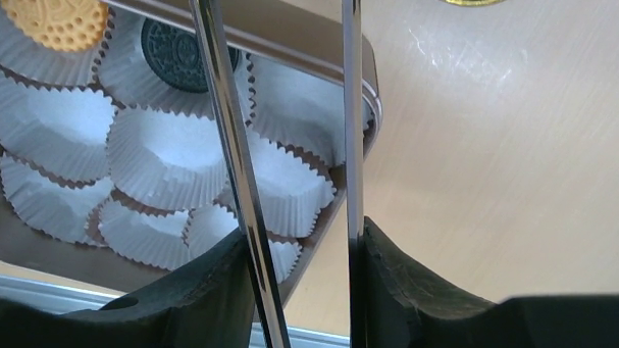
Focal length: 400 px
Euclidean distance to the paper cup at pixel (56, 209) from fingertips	20 cm
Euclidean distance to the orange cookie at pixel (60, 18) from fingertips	15 cm
